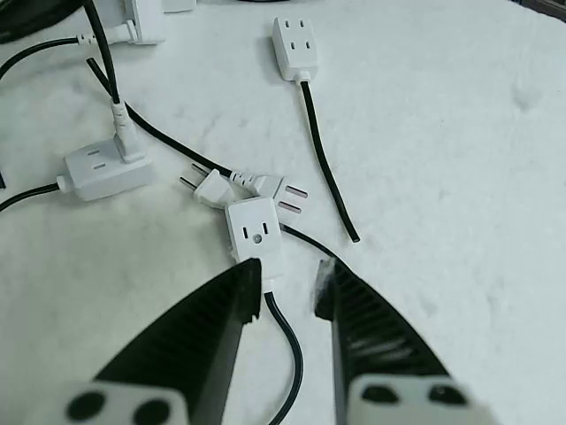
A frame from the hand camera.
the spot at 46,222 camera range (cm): 25
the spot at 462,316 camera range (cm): 26
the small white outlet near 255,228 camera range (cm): 24
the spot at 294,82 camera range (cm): 31
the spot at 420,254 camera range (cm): 27
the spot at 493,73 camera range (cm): 34
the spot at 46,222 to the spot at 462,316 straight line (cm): 27
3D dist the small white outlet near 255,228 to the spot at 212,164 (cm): 6
